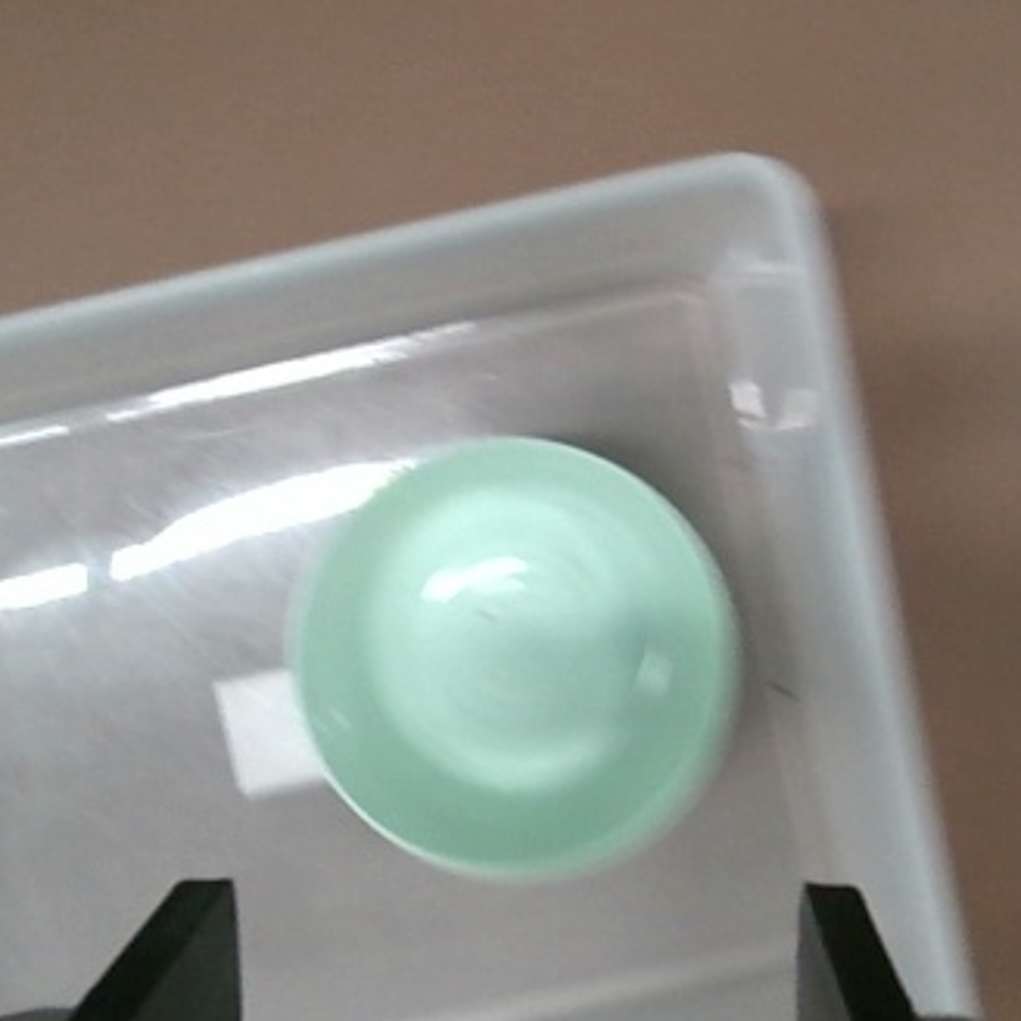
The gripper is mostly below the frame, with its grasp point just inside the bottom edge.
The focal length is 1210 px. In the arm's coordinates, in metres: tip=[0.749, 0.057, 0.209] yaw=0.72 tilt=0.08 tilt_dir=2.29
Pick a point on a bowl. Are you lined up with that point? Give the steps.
Bowl: pixel (512, 658)
Spot straight below the gripper: (560, 719)
Error right in the image ≈ -0.014 m
Error up in the image ≈ 0.019 m
Image right, in the arm's axes = (cos(yaw), sin(yaw)) = (cos(0.72), sin(0.72)) = (0.752, 0.659)
Image up, in the arm's axes = (-sin(yaw), cos(yaw)) = (-0.659, 0.752)
Move = error right × image right + error up × image up = -0.014 × (0.752, 0.659) + 0.019 × (-0.659, 0.752) = (-0.023, 0.005) m
Goal = tip + move = (0.749, 0.057) + (-0.023, 0.005) = (0.726, 0.062) m
Length of the move = √((-0.023)² + 0.005²) = 0.024 m
Lined up (within 0.02 m)? 0.024 ≥ 0.02, so no
